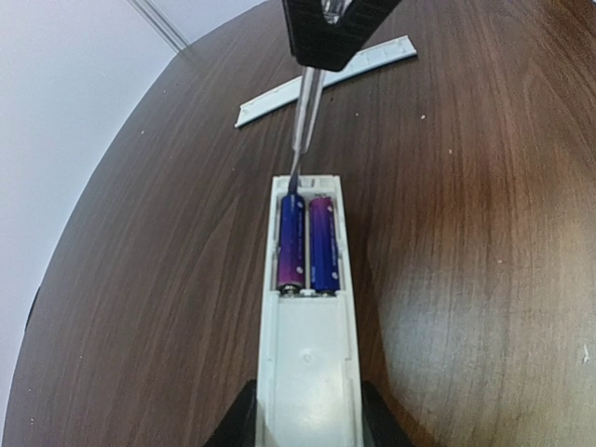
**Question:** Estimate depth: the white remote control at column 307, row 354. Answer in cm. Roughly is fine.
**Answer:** 9 cm.

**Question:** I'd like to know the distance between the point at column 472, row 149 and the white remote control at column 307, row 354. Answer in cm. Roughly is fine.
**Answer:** 11 cm.

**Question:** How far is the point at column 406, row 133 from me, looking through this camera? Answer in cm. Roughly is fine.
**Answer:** 15 cm.

